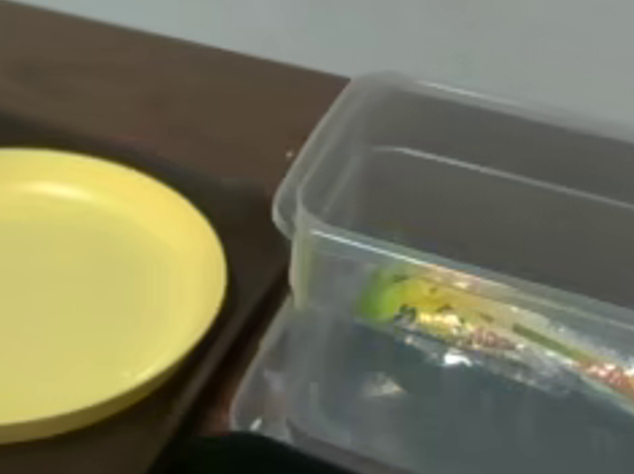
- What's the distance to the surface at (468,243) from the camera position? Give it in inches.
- 15.5 in.
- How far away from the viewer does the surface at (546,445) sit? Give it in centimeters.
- Its depth is about 33.4 cm.
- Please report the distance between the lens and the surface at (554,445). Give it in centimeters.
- Depth: 33.5 cm.
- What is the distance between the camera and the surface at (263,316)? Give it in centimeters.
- 38.3 cm.
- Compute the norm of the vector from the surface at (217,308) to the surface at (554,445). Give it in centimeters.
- Around 14.1 cm, point to point.
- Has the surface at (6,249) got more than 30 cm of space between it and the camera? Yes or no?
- yes
